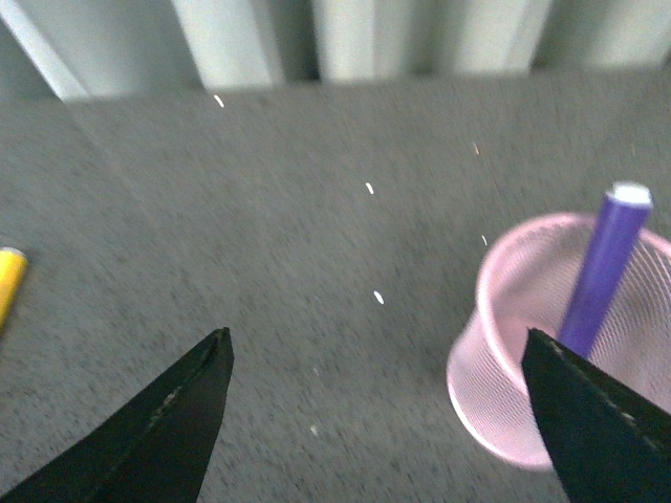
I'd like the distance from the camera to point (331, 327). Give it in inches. 10.3 in or so.
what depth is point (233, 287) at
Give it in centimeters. Somewhere near 28.2 cm.
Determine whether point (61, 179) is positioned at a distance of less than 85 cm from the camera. Yep
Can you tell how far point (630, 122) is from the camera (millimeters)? I'd say 366 mm.
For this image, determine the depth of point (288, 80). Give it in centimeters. Maybe 41.1 cm.
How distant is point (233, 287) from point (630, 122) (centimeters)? That's roughly 36.8 cm.
